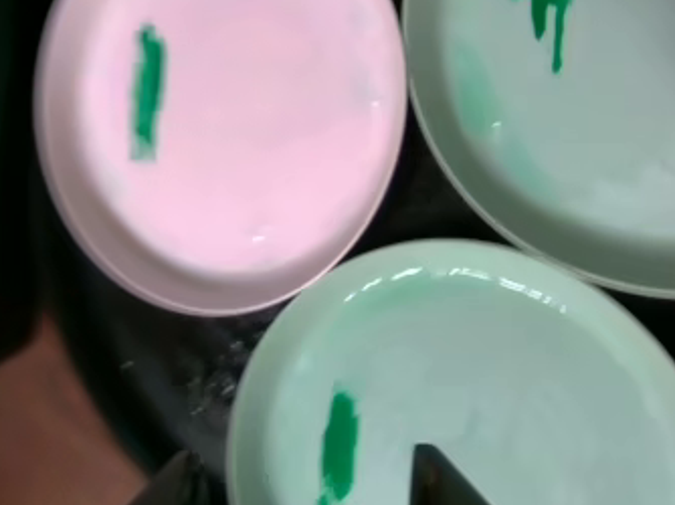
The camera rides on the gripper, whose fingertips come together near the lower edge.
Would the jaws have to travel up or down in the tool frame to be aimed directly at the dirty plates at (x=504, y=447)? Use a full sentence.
In the tool frame, pointing straight at the dirty plates at (x=504, y=447) requires the gripper to move down.

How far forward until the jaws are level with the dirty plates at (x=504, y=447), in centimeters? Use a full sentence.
Measured along the approach axis, the fingertips are short of the dirty plates at (x=504, y=447) by 12.4cm.

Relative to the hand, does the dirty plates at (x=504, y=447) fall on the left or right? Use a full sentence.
Relative to the end effector, the dirty plates at (x=504, y=447) falls on the right.

